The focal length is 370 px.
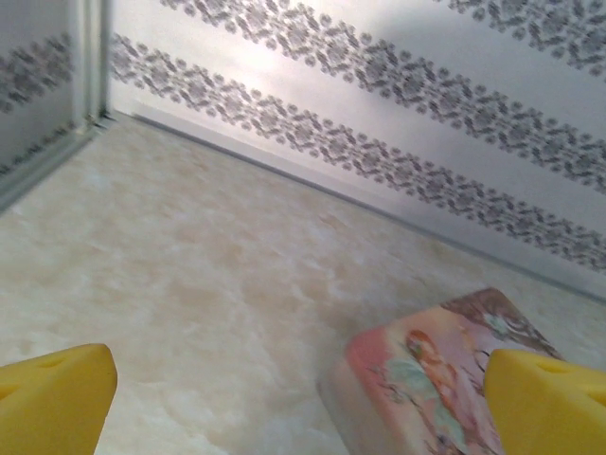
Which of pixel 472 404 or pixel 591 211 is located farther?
pixel 591 211

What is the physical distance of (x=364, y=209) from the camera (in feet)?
2.07

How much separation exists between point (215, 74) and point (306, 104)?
145 millimetres

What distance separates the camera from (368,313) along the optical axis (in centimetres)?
46.9

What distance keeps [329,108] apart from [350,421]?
1.416ft

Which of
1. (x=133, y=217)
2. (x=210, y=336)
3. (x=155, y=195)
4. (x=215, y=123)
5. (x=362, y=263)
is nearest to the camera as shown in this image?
(x=210, y=336)

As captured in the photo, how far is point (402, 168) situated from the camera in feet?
2.02

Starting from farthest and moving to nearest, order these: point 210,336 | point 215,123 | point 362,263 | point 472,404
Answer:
point 215,123
point 362,263
point 210,336
point 472,404

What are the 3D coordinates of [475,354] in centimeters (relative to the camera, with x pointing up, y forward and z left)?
(-12.0, 36.1, -17.5)

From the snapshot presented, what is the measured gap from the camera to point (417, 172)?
2.031ft

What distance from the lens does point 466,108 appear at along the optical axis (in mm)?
545

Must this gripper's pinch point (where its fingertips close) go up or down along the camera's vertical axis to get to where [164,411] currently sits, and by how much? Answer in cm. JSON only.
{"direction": "down", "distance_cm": 11.7}

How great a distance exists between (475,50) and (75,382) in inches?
22.78

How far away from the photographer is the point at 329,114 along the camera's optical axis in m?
0.58

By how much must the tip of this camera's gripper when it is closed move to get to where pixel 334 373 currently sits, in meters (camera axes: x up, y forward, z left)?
(-0.097, 0.246, -0.034)

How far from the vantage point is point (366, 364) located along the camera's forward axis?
30.8 centimetres

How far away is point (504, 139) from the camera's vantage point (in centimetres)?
56.6

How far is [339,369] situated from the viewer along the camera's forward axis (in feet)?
1.09

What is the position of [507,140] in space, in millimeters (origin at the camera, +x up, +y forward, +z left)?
(137, 566, -322)

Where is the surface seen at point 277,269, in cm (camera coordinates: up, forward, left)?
(-4.9, 46.8, 2.4)

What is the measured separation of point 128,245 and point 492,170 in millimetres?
550

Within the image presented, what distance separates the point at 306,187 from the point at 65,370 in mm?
555

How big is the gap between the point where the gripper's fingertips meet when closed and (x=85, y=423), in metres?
0.05

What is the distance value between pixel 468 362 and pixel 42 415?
36.2cm

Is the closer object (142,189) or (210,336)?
(210,336)

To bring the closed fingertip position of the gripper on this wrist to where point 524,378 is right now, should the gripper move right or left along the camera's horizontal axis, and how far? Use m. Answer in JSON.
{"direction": "right", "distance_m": 0.048}

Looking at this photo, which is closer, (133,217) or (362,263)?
(133,217)
